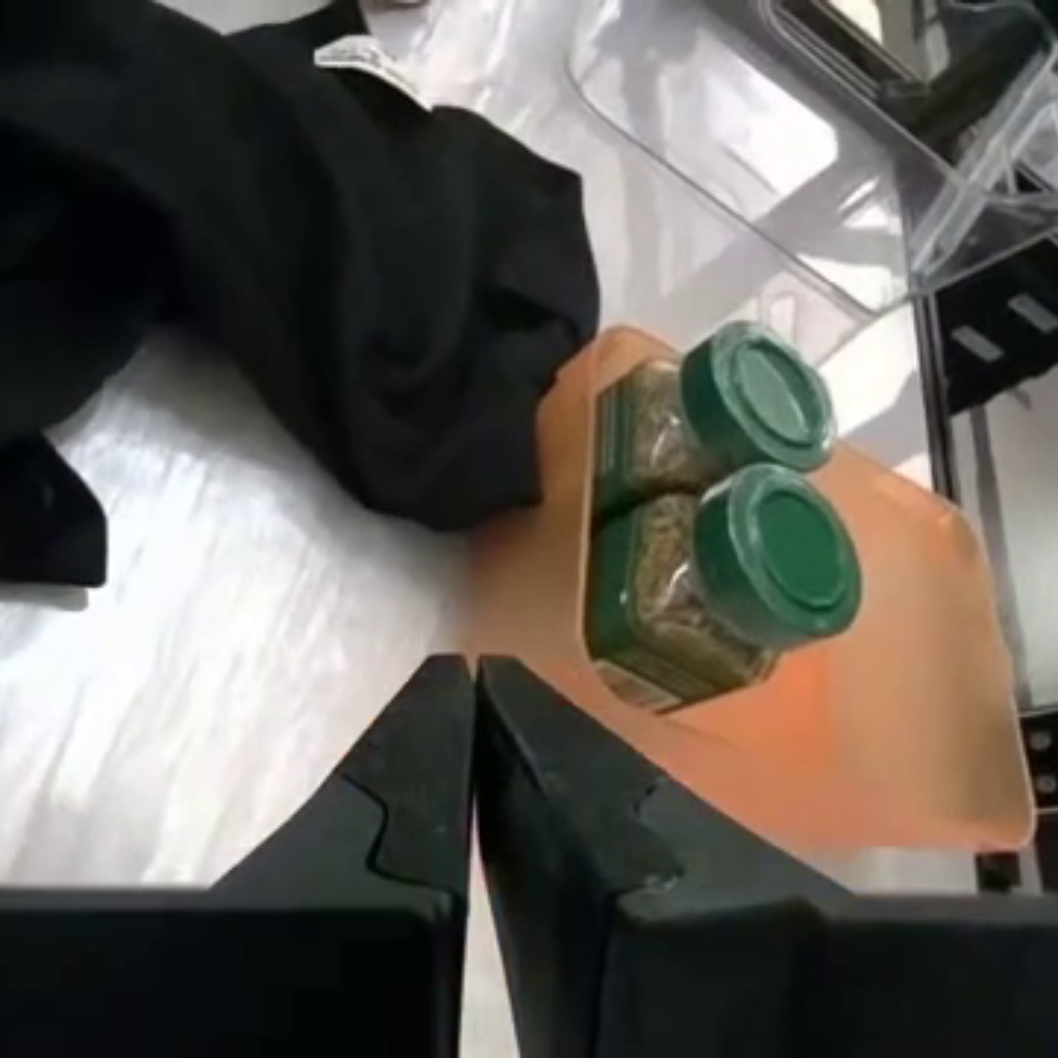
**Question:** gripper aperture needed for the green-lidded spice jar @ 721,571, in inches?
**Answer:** 2.7 inches

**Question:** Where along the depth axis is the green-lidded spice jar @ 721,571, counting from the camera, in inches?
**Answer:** 8.9 inches

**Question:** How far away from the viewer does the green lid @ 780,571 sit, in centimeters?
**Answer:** 22.1 centimeters

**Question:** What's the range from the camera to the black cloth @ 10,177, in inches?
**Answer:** 9.4 inches

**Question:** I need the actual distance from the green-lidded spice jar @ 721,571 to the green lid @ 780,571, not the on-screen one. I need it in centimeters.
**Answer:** 1.3 centimeters

